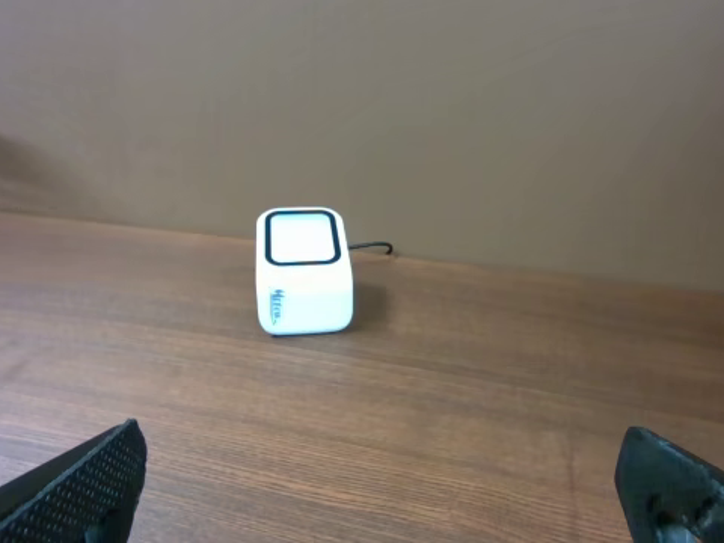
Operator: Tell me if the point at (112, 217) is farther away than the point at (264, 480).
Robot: yes
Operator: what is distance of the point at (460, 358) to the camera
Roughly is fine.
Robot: approximately 44 cm
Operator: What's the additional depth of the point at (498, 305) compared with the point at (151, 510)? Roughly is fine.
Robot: approximately 23 cm
